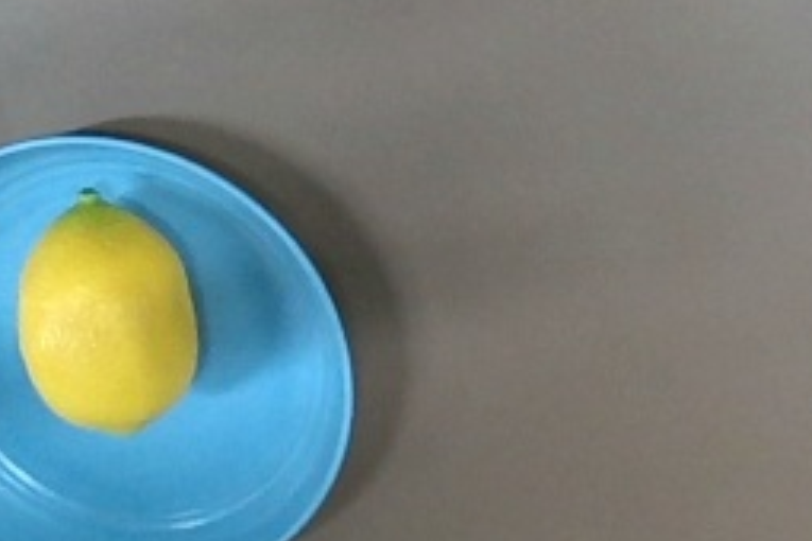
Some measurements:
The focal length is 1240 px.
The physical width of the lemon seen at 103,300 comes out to 3.0 inches.
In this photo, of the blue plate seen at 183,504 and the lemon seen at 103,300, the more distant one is the blue plate.
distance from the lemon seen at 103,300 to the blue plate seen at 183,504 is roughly 4.7 inches
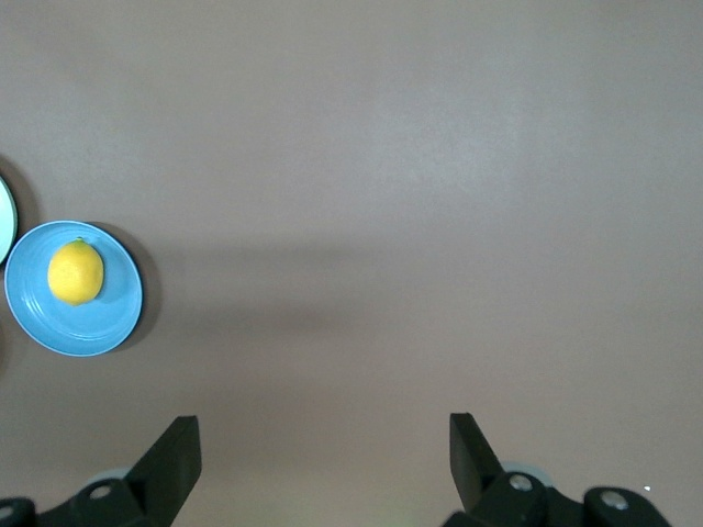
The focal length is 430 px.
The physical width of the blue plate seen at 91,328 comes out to 7.8 inches.
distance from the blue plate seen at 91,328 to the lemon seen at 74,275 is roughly 4.0 inches
